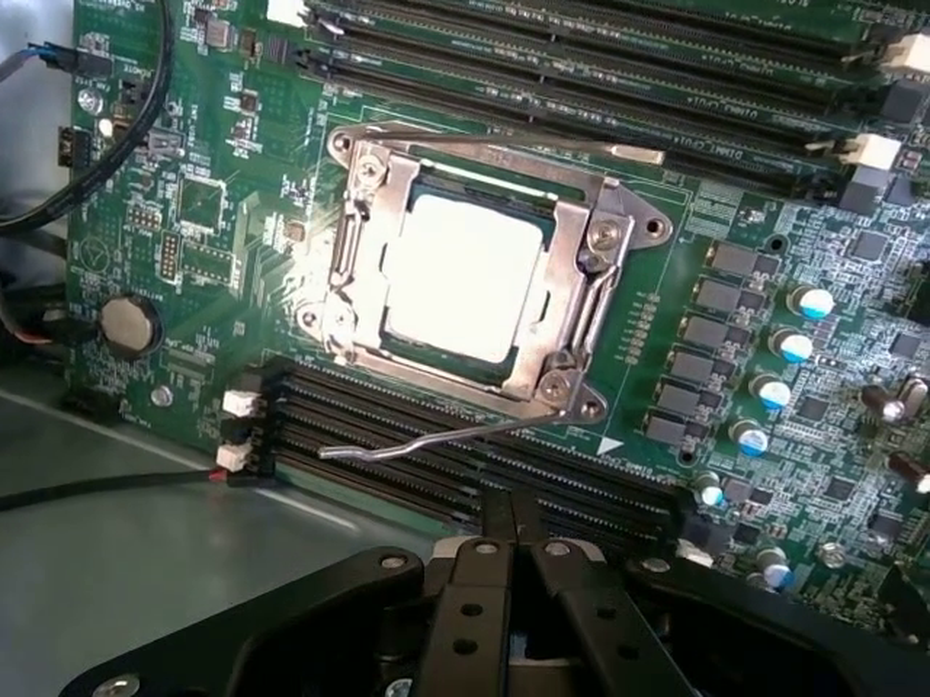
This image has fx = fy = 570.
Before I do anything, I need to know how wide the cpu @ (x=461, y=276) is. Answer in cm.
About 4.1 cm
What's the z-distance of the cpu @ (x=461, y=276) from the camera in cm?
About 16.5 cm
